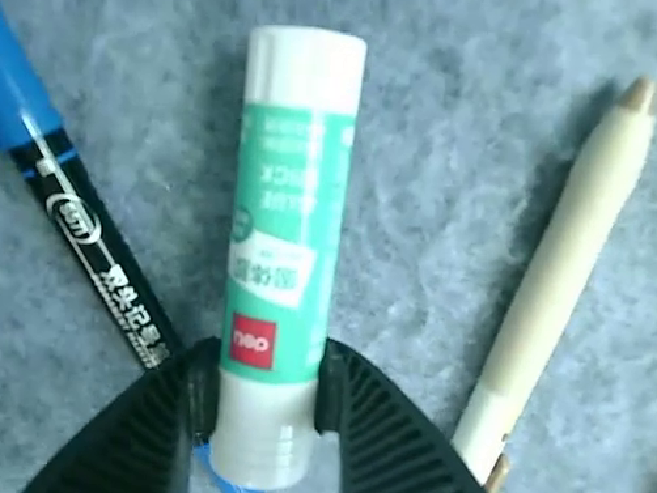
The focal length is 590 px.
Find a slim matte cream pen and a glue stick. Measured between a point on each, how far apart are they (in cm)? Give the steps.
Slim matte cream pen: at (567, 284), depth ≈ 11.6 cm
Glue stick: at (291, 232), depth ≈ 9.6 cm
Difference in the image plane ≈ 5.5 cm
Depth difference = 11.6 - 9.6 = 2.0 cm
Straight-line distance = sqrt(difference in the image plane^2 + depth difference^2) = sqrt(5.5^2 + 2.0^2) = 5.9 cm
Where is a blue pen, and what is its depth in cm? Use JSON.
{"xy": [16, 127], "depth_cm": 10.3}
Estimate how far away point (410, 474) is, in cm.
8.9
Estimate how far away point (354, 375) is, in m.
0.111
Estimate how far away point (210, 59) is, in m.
0.108
